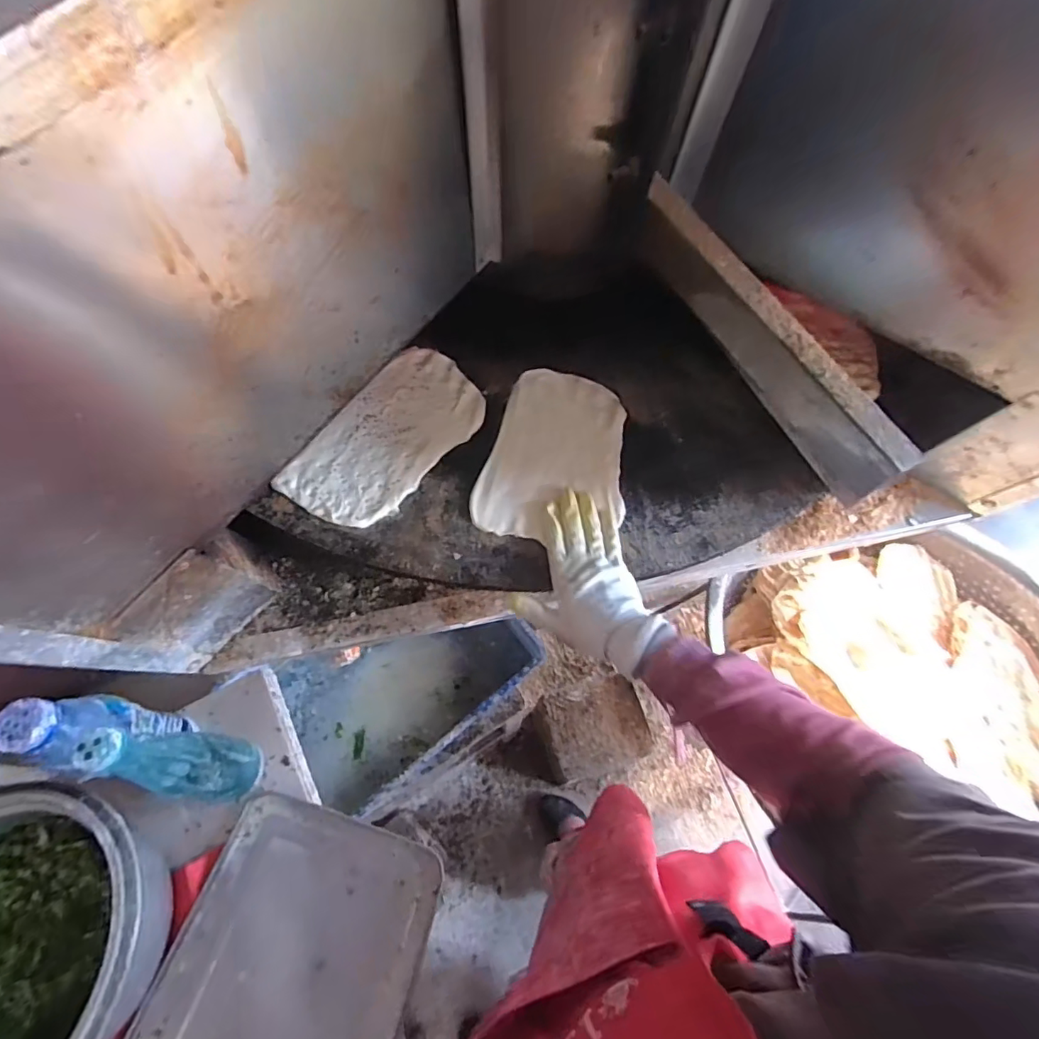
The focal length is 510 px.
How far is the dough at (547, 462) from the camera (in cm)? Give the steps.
Edge pixels: (542, 368), (542, 542)
Physical size ~ 19.8 cm
Size in pixels = 542 - 368 = 174 px
Distance from the camera = focal length * physical size / size in pixels = 510 * 19.8 / 174 = 58.0 cm
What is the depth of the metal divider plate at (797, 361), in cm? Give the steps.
Edge pixels: (646, 210), (894, 483)
Physical size ~ 33.1 cm
Size in pixels = sqrt((894 - 646)**2 + (483 - 210)**2) = 369 px
Distance from the camera = focal length * physical size / size in pixels = 510 * 33.1 / 369 = 45.7 cm
